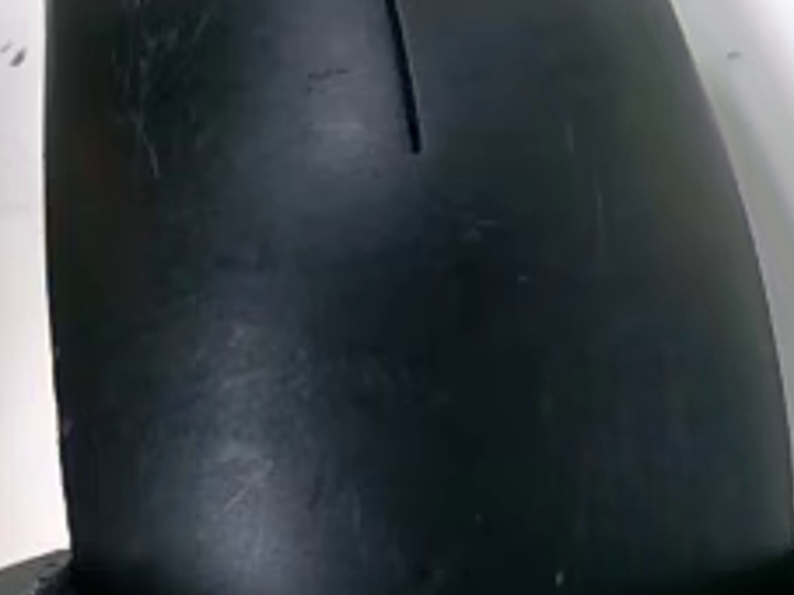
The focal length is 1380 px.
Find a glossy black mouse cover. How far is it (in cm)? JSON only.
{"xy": [428, 435], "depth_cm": 8.9}
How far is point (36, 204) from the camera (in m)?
0.139
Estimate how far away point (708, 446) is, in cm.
9.4
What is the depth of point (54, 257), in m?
0.104
